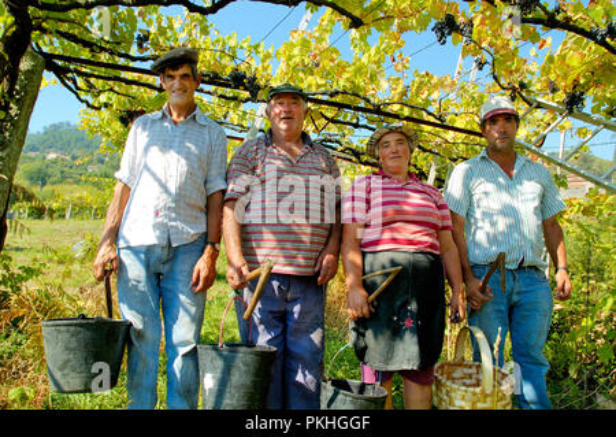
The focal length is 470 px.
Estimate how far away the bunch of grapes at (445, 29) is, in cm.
327.9
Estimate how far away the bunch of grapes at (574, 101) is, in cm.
390.2
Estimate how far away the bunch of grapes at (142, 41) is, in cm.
366.4
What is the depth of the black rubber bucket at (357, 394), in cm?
181.6
